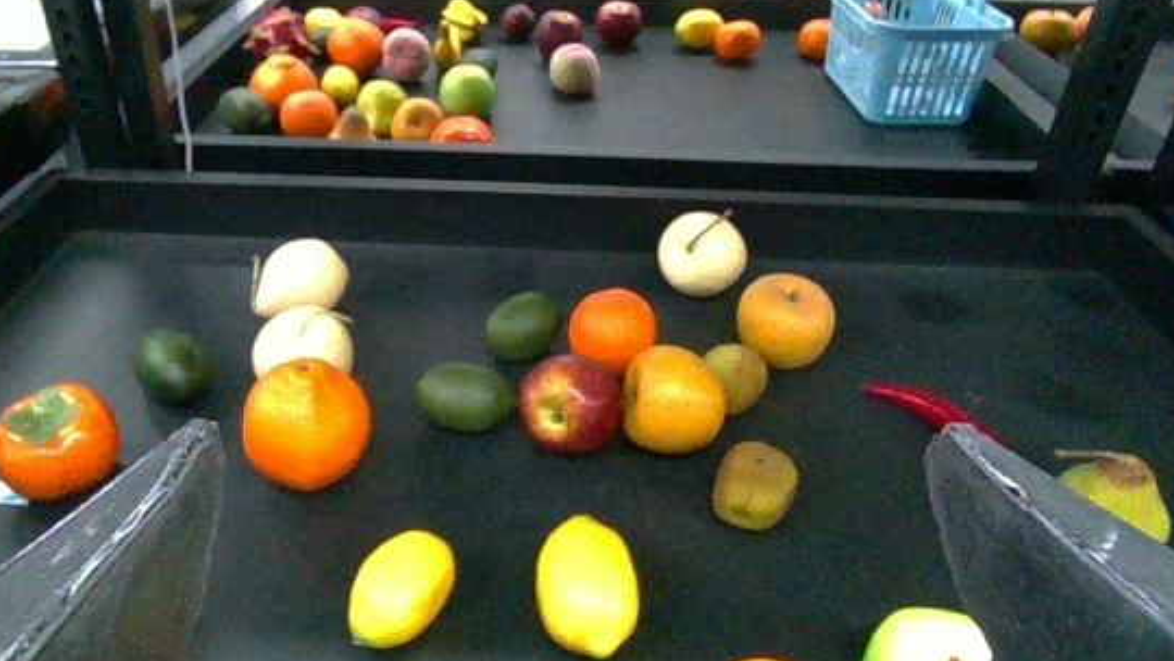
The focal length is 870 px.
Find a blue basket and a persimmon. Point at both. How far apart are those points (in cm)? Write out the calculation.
Blue basket: at (916, 42), depth ≈ 123.1 cm
Persimmon: at (53, 438), depth ≈ 62.6 cm
Gap in the image plane ≈ 102.2 cm
Depth gap = 123.1 - 62.6 = 60.5 cm
Distance = √(gap in the image plane² + depth gap²) = √(102.2² + 60.5²) = 118.8 cm
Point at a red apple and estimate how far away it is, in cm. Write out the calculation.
Location: (566, 401)
Edges: (518, 403), (620, 403)
Apparent size = 620 - 518 = 102 px
Physical size ≈ 8.0 cm
Depth = focal length × physical size / apparent size = 870 × 8.0 / 102 = 68.2 cm
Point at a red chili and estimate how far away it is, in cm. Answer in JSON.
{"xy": [925, 405], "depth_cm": 72.6}
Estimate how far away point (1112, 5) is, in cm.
83.5
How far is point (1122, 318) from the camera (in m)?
0.855
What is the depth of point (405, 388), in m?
0.768
